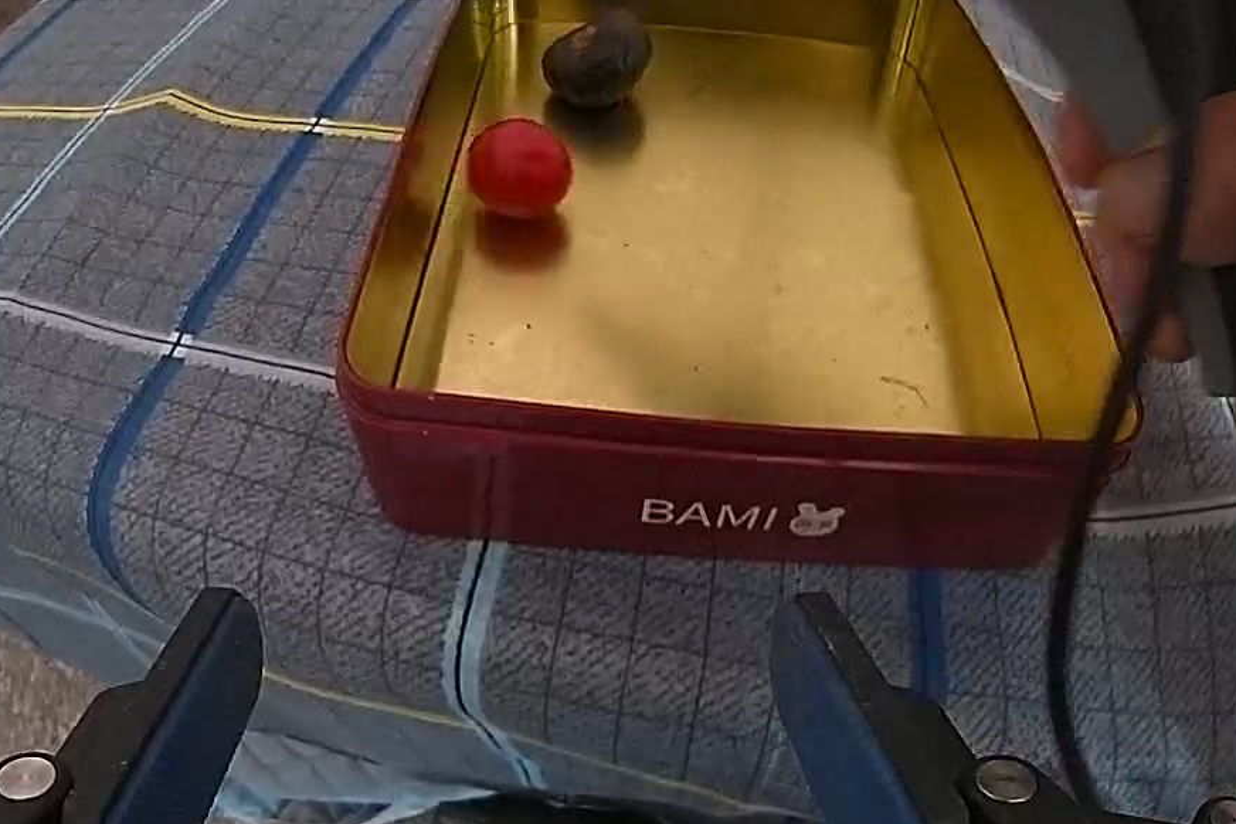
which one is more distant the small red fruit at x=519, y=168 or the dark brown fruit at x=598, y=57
The dark brown fruit
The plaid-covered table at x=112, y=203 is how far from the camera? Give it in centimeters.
28.3 centimeters
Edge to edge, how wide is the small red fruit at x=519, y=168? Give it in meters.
0.032 meters
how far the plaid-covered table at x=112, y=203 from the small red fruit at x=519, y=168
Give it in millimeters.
148 millimeters
